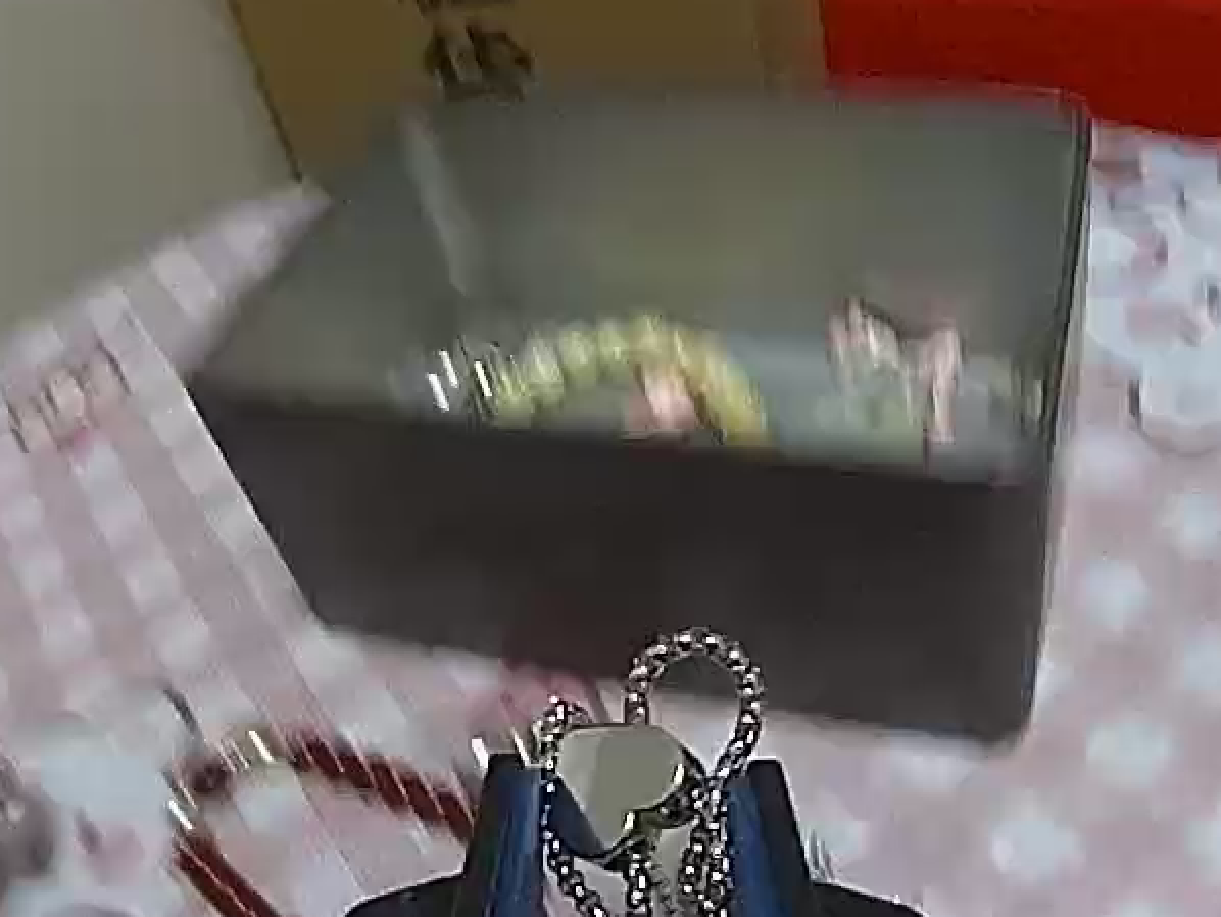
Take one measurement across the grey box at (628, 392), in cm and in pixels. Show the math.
Real size ≈ 11.3 cm
Endpoints: (598, 677), (661, 96)
Size in the image = sqrt((661 - 598)^2 + (677 - 96)^2) = 584 px
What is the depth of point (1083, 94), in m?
1.216
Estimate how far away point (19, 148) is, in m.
0.836
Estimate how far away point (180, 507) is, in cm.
28.7
